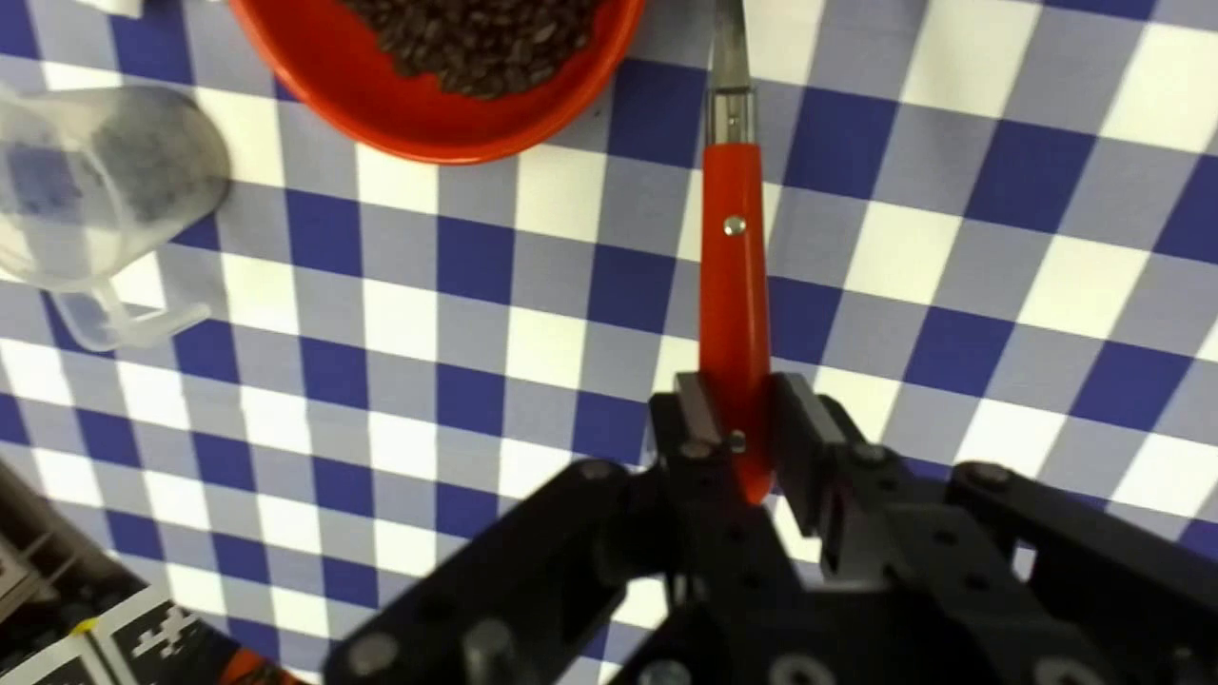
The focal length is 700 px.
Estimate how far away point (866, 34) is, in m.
0.284
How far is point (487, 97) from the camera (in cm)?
29.4
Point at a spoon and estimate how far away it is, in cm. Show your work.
Location: (734, 257)
Endpoints: (700, 251), (765, 251)
Size in the image = 765 - 700 = 65 px
Real size ≈ 1.5 cm
Depth = focal length × real size / size in the image = 700 × 1.5 / 65 = 16.2 cm
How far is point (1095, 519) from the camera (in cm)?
11.1
